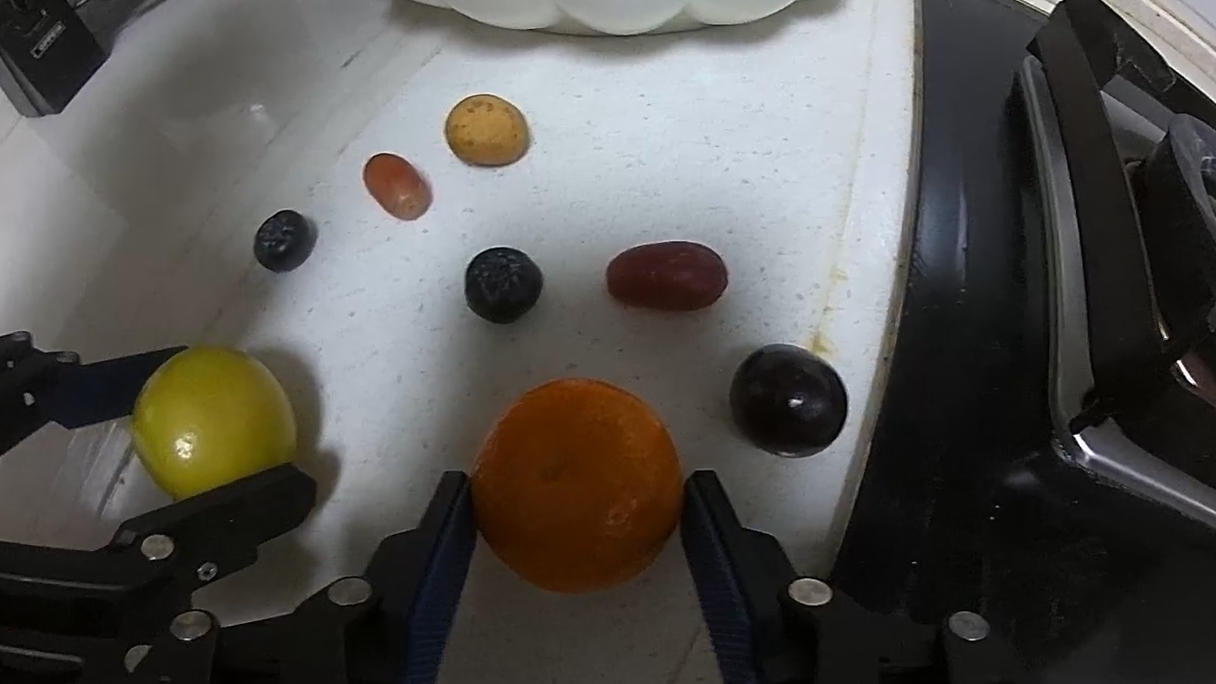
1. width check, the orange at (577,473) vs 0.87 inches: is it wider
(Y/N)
Y
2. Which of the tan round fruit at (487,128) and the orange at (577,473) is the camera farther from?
tan round fruit
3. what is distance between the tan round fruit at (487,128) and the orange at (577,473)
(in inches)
5
